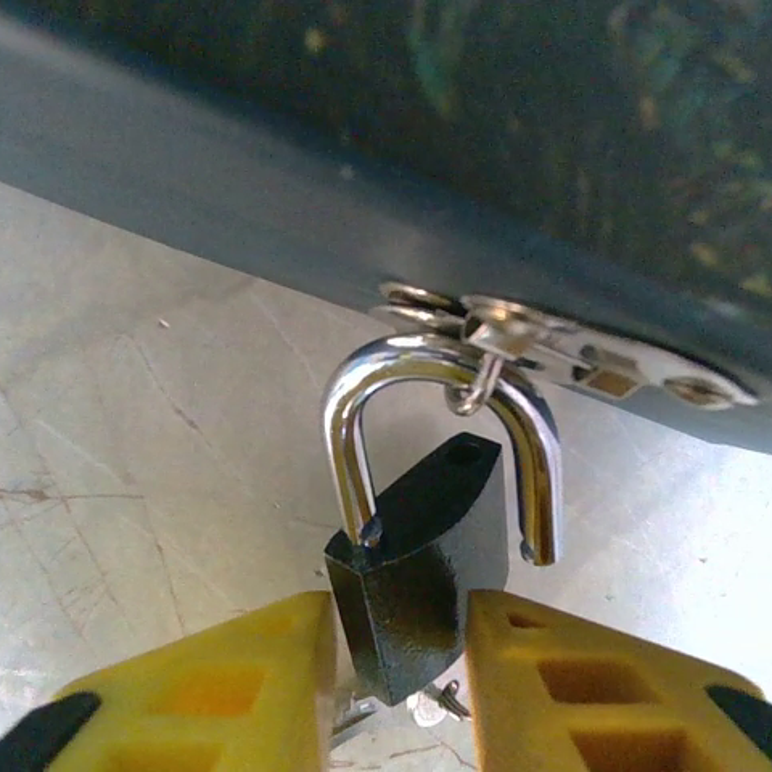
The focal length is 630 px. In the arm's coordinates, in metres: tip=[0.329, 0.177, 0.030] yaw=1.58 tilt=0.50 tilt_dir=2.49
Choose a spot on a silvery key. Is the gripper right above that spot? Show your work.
Silvery key: at (438, 703)
Where the gripper would land: (399, 626)
Error right in the picture: about 0.014 m
Error up in the picture: about -0.024 m
Picture right, in the arm's axes = (cos(yaw), sin(yaw)) = (cos(1.58), sin(1.58)) = (-0.009, 1.000)
Picture up, in the arm's axes = (-sin(yaw), cos(yaw)) = (-1.000, -0.009)
Move = error right * picture right + error up * picture up = 0.014 * (-0.009, 1.000) + (-0.024) * (-1.000, -0.009) = (0.024, 0.014) m
Target = tip + move = (0.329, 0.177) + (0.024, 0.014) = (0.353, 0.191) m
Length of the move = sqrt(0.024^2 + 0.014^2) = 0.028 m
Lined up (within 0.02 m)? 0.028 >= 0.02, so no
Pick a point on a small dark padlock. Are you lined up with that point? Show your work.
Small dark padlock: at (422, 587)
Where the gripper would land: (399, 626)
Error right in the picture: about 0.001 m
Error up in the picture: about 0.008 m
Picture right, in the arm's axes = (cos(yaw), sin(yaw)) = (cos(1.58), sin(1.58)) = (-0.009, 1.000)
Picture up, in the arm's axes = (-sin(yaw), cos(yaw)) = (-1.000, -0.009)
Move = error right * picture right + error up * picture up = 0.001 * (-0.009, 1.000) + 0.008 * (-1.000, -0.009) = (-0.008, 0.001) m
Target = tip + move = (0.329, 0.177) + (-0.008, 0.001) = (0.321, 0.178) m
Length of the move = sqrt((-0.008)^2 + 0.001^2) = 0.008 m
Lined up (within 0.02 m)? 0.008 < 0.02, so yes
